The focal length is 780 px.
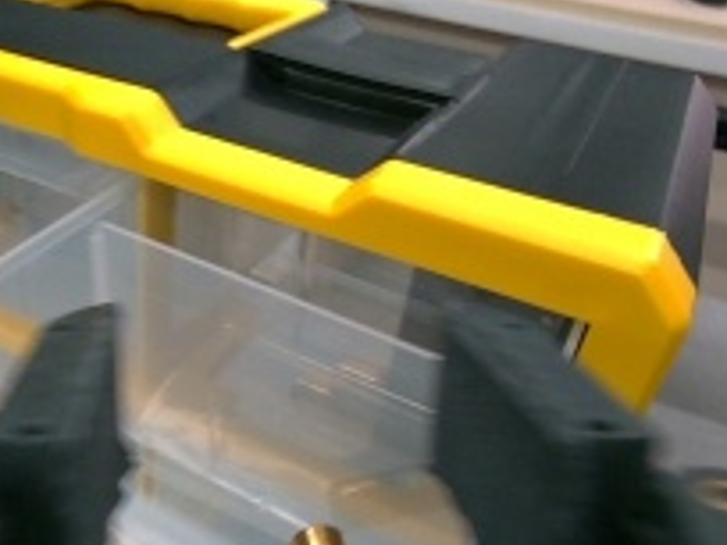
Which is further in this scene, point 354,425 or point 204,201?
point 204,201

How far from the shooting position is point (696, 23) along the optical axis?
1253 mm

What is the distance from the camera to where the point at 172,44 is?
0.806 ft

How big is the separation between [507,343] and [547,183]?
0.10 meters

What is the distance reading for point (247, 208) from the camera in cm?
19.3

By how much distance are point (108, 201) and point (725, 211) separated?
1318 millimetres

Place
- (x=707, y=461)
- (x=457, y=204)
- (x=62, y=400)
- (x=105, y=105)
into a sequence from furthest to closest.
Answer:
1. (x=707, y=461)
2. (x=105, y=105)
3. (x=457, y=204)
4. (x=62, y=400)

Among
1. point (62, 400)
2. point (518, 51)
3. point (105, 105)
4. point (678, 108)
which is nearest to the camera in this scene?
point (62, 400)

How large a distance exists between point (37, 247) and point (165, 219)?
2.02 inches

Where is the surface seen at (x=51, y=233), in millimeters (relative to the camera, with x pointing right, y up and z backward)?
(-75, 10, -177)

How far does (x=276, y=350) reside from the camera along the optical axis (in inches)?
7.32

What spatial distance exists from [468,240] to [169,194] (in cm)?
8.8

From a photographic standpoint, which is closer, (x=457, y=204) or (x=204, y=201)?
(x=457, y=204)

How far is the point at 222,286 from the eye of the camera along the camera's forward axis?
0.603 feet

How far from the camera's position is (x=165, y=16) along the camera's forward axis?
1.076ft

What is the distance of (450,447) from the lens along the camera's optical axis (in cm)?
10.0

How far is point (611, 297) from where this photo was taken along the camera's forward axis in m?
0.17

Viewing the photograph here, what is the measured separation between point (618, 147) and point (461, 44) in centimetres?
119.1

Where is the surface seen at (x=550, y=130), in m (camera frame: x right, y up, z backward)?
(0.048, 0.037, -0.220)

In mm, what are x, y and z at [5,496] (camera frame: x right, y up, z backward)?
(-34, -21, -67)

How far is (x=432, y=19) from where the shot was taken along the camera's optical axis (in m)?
1.35
